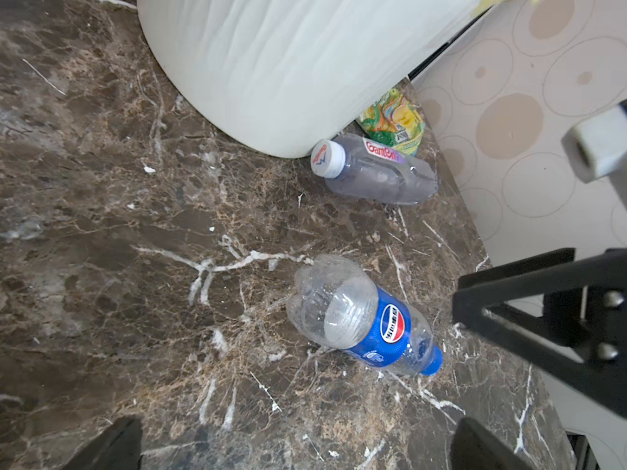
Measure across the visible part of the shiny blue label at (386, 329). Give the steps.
Actual size: about 4.9 cm
Endpoints: (369, 364), (401, 301)
Apparent size = sqrt((401 - 369)^2 + (364 - 301)^2) = 71 px
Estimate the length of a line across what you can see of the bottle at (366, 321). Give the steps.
Actual size: about 5.1 cm
Endpoints: (344, 351), (388, 293)
Apparent size = sqrt((388 - 344)^2 + (351 - 293)^2) = 73 px
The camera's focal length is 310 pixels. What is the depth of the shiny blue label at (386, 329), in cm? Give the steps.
Depth = focal length * actual size / apparent size = 310 * 4.9 / 71 = 21.4 cm
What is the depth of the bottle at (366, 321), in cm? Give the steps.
Depth = focal length * actual size / apparent size = 310 * 5.1 / 73 = 21.7 cm
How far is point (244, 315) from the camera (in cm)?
22.5
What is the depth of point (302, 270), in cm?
24.2
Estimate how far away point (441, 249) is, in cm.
44.6
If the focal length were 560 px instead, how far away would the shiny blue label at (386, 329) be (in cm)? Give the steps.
Depth = focal length * actual size / apparent size = 560 * 4.9 / 71 = 38.6 cm
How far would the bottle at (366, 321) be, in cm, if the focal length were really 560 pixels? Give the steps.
Depth = focal length * actual size / apparent size = 560 * 5.1 / 73 = 39.1 cm
